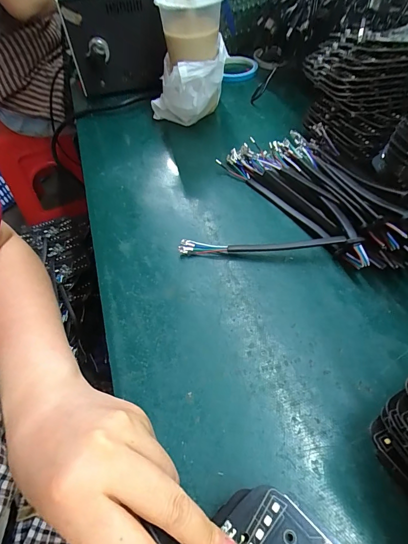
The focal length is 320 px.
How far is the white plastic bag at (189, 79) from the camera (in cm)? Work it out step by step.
Opposite edges: (220, 34), (154, 119)
Real span ~ 14.8 cm
Apparent span = sqrt((220 - 154)**2 + (119 - 34)**2) = 108 px
Depth = focal length * real span / apparent span = 320 * 14.8 / 108 = 43.9 cm
